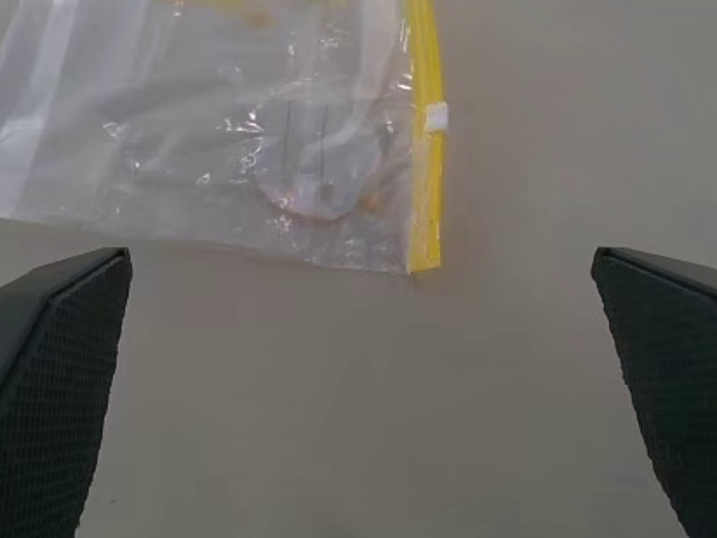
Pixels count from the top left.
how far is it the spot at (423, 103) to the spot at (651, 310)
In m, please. 0.129 metres
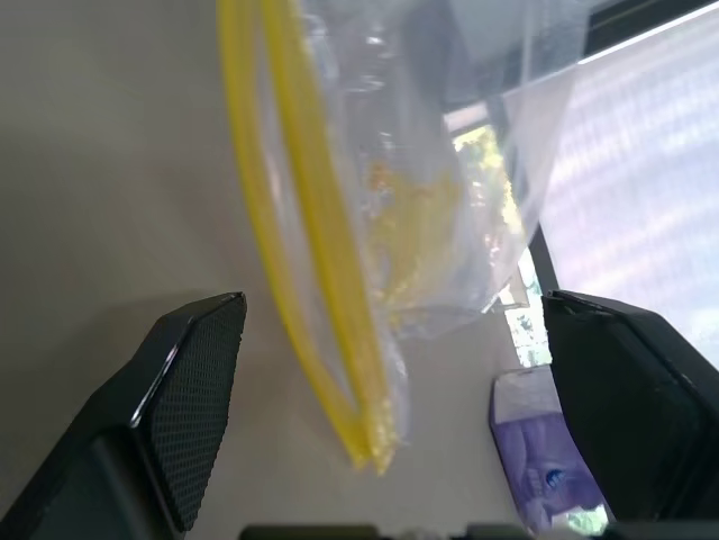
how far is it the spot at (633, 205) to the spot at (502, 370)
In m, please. 0.496 metres
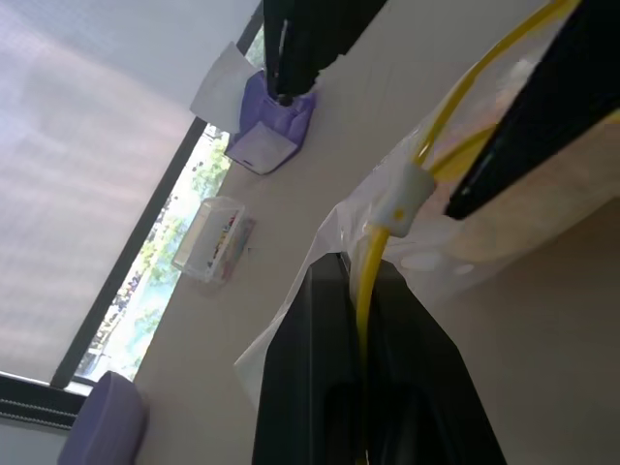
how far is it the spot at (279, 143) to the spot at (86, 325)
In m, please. 0.592 metres
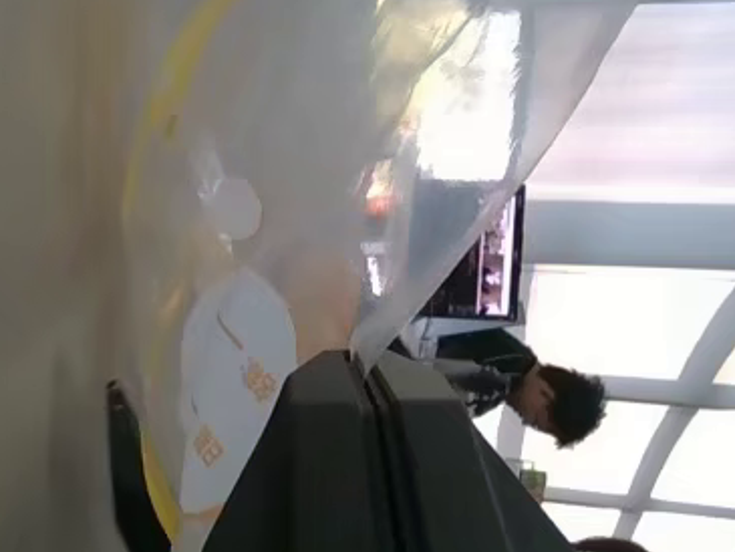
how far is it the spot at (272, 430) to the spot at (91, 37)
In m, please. 0.170 metres
